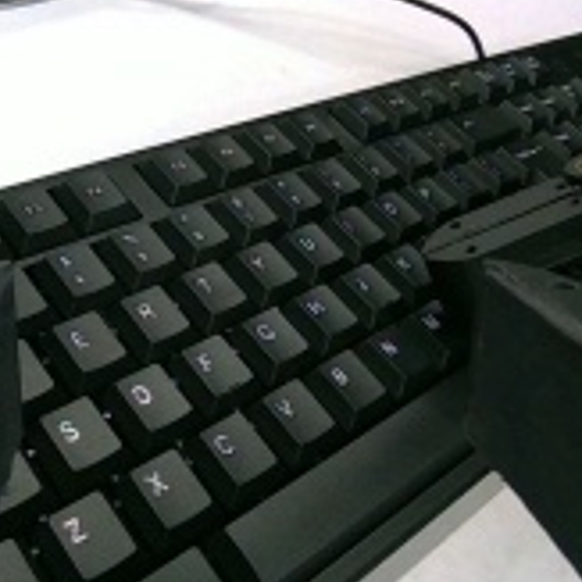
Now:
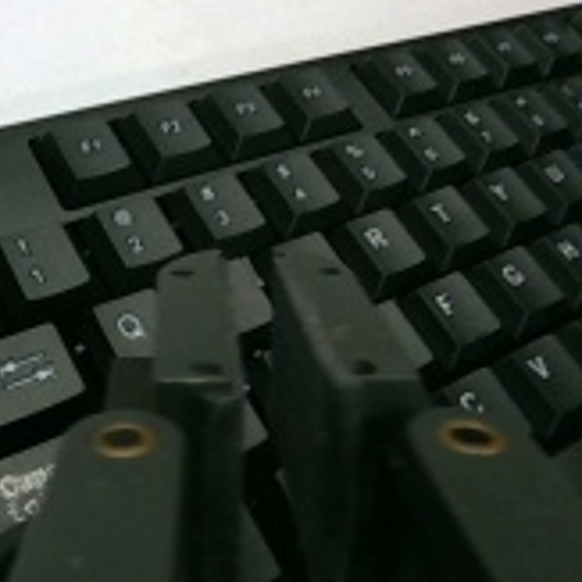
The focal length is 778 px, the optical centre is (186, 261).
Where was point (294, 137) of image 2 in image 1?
[78, 231]
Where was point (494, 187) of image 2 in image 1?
[253, 259]
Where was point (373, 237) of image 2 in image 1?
[143, 311]
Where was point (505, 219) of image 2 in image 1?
[262, 285]
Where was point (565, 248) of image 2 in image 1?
[313, 305]
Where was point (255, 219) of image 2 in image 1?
[38, 304]
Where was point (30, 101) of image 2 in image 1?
out of view
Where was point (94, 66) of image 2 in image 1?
out of view
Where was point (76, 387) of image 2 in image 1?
out of view
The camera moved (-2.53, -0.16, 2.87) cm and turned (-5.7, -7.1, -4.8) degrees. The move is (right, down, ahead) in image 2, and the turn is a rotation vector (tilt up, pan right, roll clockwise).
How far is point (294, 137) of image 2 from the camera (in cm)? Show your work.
Match in image 1: (78, 231)
Lens distortion: small
Corrected for the turn = (78, 231) rotated by (5.7, 7.1, 4.8) degrees = (181, 149)
Disparity in x = 181 − 294 = -113 px
Pixels from centre = 181 − 186 = -5 px
Depth = (focal length × move right − pixels from centre × move ahead) / disparity = (778 × (-2.53) − (-5) × 2.87) / (-113) = (-1968.34 − (-14.35)) / (-113) = -1953.99 / (-113) = 17.3 cm
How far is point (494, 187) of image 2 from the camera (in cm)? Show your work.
Match in image 1: (253, 259)
Lens distortion: small
Corrected for the turn = (253, 259) rotated by (5.7, 7.1, 4.8) degrees = (355, 190)
Disparity in x = 355 − 494 = -139 px
Pixels from centre = 355 − 186 = 169 px
Depth = (focal length × move right − pixels from centre × move ahead) / disparity = (778 × (-2.53) − 169 × 2.87) / (-139) = (-1968.34 − 485.03) / (-139) = -2453.37 / (-139) = 17.7 cm
